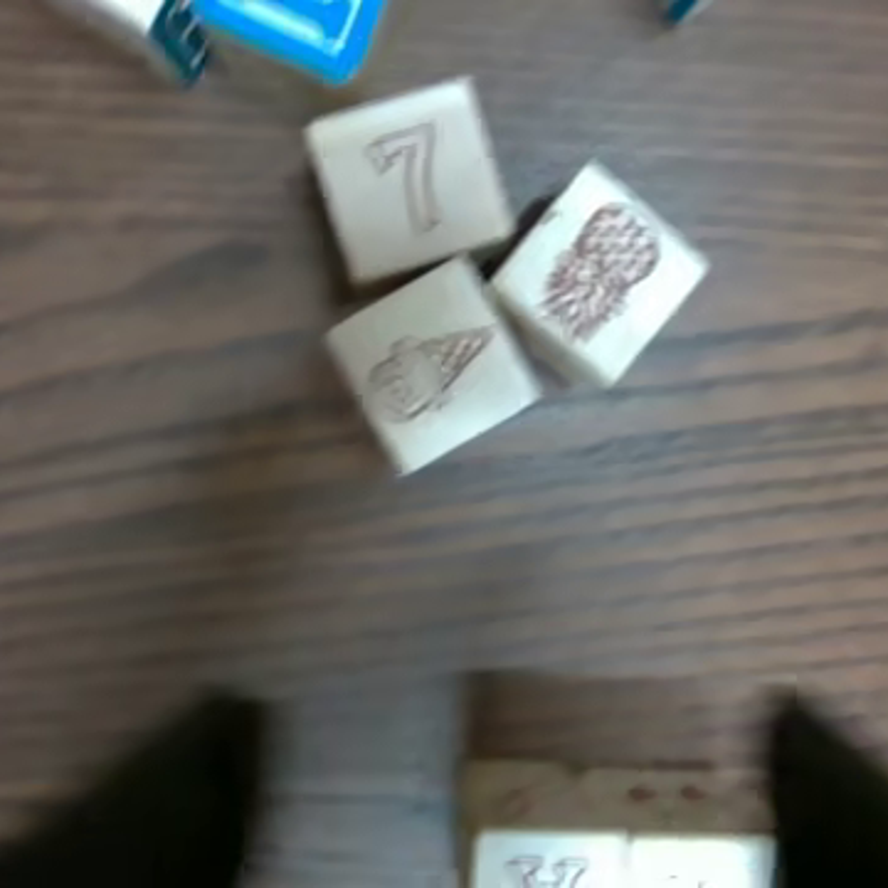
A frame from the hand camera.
**Gripper-to-red drawing at column 610, row 260 alignment offset, please. Use a full sentence.**
Pointing the fingers straight at the red drawing at column 610, row 260 calls for a shift of 0.024 m to the right and 0.038 m up.

**Would the hand remain short of the red drawing at column 610, row 260 following a 0.035 m forward move along its axis?**
yes

